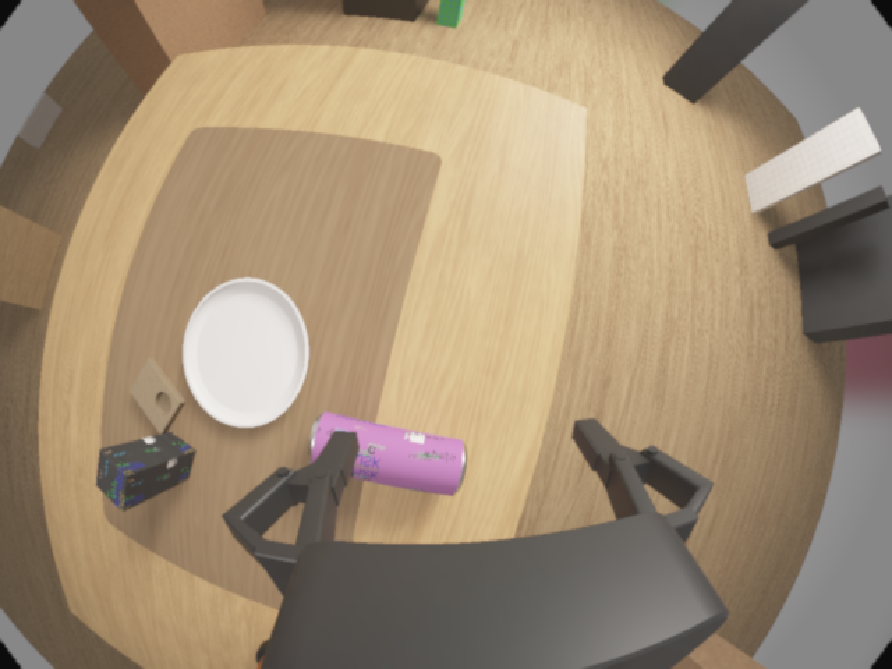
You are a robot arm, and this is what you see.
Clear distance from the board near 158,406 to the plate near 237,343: 0.8 in
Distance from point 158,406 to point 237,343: 5.2 in
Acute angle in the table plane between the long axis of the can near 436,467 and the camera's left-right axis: 12 deg
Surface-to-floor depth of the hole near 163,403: 0.4 in
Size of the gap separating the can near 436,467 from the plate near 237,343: 1.3 in
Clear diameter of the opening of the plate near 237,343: 5.7 in
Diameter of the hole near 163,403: 1.0 in
